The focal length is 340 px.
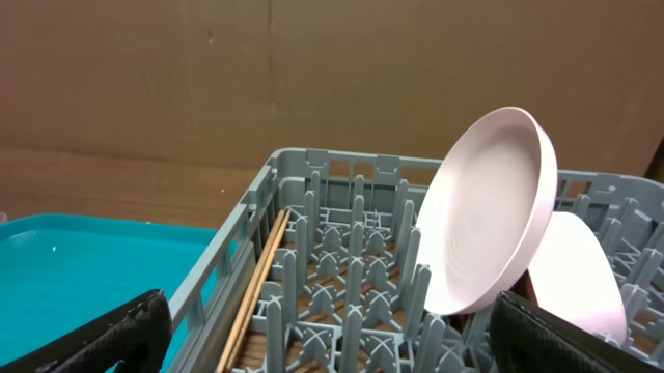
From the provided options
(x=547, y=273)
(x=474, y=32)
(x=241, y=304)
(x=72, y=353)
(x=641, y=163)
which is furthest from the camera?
(x=641, y=163)

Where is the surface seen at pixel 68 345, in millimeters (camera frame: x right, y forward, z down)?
(-49, 63, 30)

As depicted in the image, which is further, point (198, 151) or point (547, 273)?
point (198, 151)

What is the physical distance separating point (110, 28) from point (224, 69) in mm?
199

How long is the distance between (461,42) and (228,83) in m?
0.380

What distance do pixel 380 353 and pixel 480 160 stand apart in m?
0.199

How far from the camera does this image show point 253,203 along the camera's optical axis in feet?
1.114

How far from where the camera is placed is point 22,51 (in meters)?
0.586

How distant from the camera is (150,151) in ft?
2.109

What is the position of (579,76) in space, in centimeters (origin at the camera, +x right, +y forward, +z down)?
(38.9, 51.8, -17.0)

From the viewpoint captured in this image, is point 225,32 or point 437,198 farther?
point 225,32

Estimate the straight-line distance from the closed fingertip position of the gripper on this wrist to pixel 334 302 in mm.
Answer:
236

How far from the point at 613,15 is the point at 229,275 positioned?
2.038 feet

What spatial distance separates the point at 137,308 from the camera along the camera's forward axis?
3.18 inches

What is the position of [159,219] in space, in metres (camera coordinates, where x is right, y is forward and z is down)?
(-0.234, 0.463, 0.047)

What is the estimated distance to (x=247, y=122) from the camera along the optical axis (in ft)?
1.966

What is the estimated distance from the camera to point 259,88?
572 mm

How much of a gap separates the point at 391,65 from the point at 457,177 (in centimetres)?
26.4

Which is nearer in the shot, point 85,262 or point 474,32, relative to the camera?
point 85,262

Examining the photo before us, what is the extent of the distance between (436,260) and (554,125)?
39.6 centimetres

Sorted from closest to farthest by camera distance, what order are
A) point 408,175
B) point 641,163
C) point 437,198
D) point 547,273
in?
point 547,273, point 437,198, point 408,175, point 641,163

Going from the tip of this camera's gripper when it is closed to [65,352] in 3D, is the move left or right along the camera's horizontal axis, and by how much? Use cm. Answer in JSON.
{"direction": "left", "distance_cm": 4.8}

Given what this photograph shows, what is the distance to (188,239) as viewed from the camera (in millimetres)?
412

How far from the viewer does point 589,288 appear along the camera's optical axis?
0.208m

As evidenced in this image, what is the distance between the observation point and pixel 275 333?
0.220 meters

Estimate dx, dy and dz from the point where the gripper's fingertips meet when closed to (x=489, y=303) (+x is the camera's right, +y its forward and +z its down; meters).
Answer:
(0.102, 0.118, 0.040)

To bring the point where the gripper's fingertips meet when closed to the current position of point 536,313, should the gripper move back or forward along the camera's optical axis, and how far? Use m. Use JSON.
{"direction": "back", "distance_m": 0.018}
